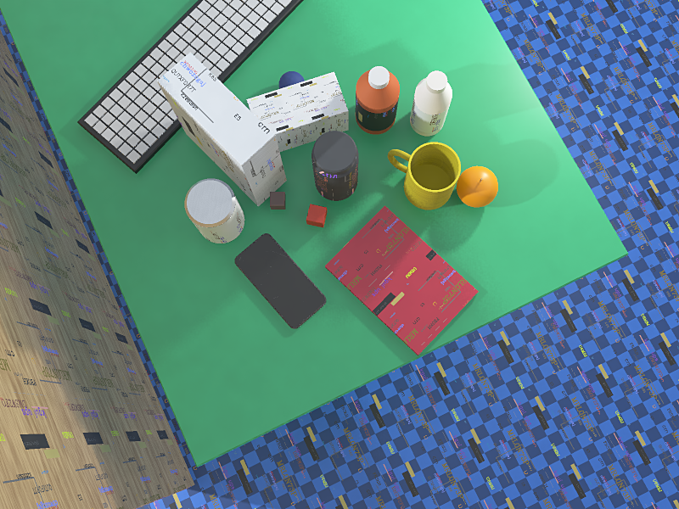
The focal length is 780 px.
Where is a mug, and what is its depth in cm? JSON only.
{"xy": [429, 173], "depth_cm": 123.6}
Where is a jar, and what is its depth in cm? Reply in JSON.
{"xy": [335, 165], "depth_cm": 109.6}
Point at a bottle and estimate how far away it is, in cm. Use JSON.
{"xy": [377, 100], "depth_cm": 114.5}
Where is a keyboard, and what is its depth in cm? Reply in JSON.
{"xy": [137, 95], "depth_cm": 125.8}
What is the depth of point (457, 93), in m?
1.269
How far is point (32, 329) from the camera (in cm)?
118.9
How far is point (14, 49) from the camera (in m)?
2.002
